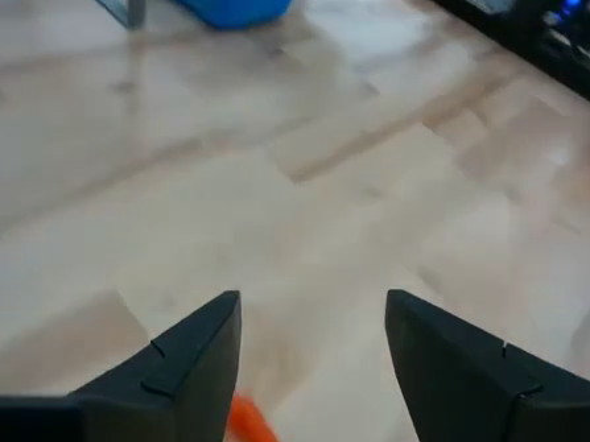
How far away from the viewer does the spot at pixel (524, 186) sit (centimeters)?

35.1 cm

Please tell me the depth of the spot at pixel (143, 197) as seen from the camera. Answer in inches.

8.8 in

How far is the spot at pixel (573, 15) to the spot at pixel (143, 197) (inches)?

23.5 in

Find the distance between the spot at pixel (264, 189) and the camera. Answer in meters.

0.257 m

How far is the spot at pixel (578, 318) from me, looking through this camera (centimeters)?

27.2 cm

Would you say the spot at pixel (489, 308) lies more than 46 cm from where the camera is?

Nope

